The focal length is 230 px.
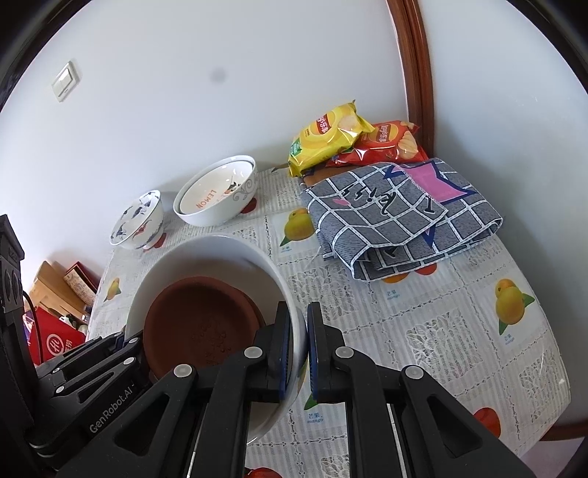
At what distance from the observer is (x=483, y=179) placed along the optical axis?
35.9 centimetres

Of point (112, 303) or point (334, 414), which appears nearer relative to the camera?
point (334, 414)

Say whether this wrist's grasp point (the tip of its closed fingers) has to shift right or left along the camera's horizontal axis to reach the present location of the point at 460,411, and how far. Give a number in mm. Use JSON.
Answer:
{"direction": "right", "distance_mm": 48}

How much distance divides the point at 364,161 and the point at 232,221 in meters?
0.281

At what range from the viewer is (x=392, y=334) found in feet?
0.752

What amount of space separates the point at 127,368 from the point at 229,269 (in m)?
0.085

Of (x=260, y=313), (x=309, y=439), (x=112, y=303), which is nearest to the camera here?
(x=260, y=313)

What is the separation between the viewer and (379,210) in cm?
30.6

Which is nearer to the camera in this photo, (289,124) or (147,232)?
(147,232)

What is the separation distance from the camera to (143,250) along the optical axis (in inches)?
18.80

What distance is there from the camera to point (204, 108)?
406 mm

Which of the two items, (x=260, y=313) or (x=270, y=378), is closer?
(x=270, y=378)

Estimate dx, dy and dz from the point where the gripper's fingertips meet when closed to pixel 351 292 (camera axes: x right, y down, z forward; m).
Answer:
(0.065, 0.015, 0.147)

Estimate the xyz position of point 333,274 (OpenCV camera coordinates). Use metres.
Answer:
(0.046, 0.031, 0.298)

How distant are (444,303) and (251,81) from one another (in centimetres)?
54.0

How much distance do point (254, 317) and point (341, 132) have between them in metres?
0.362

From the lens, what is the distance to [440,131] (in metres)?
0.436

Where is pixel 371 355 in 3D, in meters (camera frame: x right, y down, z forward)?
(0.080, 0.114, 0.222)

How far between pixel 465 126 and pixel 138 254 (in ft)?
2.755

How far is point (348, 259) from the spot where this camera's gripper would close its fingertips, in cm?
13.0

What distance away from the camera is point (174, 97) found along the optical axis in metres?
0.366

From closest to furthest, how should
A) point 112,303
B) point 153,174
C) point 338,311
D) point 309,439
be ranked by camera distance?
point 309,439 → point 338,311 → point 112,303 → point 153,174

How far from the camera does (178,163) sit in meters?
0.484

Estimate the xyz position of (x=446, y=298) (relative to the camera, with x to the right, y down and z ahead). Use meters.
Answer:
(0.181, 0.057, 0.231)

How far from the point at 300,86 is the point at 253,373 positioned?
0.537m

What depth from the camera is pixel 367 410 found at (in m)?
0.049

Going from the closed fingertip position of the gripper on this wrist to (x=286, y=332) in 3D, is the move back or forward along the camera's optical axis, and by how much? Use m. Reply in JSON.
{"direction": "back", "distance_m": 0.040}
